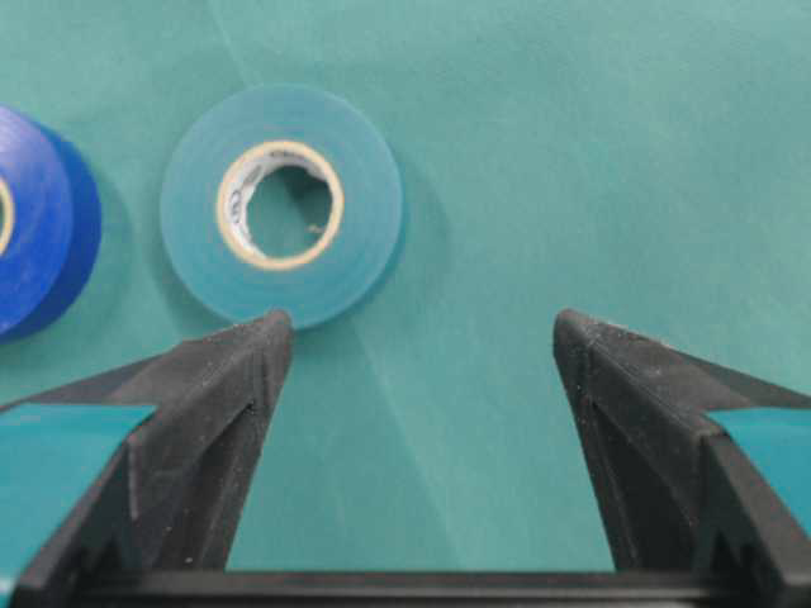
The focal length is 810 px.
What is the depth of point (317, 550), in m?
0.241
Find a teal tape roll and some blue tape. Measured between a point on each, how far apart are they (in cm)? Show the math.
Teal tape roll: pixel (262, 129), depth ≈ 23.5 cm
Blue tape: pixel (48, 253), depth ≈ 23.9 cm
Gap in the image plane ≈ 7.4 cm
Depth gap = 23.9 - 23.5 = 0.4 cm
Distance = √(gap in the image plane² + depth gap²) = √(7.4² + 0.4²) = 7.4 cm
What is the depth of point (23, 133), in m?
0.243
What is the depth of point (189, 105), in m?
0.257
